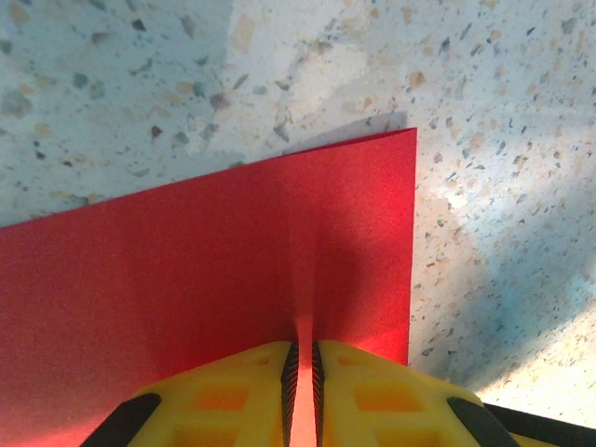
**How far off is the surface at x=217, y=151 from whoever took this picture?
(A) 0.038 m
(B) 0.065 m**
B

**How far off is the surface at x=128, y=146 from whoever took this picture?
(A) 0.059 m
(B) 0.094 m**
A

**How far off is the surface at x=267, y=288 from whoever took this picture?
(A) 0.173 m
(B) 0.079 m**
B

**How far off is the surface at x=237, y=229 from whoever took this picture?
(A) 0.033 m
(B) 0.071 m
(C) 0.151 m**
B

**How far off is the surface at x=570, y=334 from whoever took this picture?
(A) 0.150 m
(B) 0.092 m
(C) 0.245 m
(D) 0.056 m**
A

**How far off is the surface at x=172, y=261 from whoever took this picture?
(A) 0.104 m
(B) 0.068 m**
B

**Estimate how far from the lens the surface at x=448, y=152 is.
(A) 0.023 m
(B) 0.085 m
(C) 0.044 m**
B

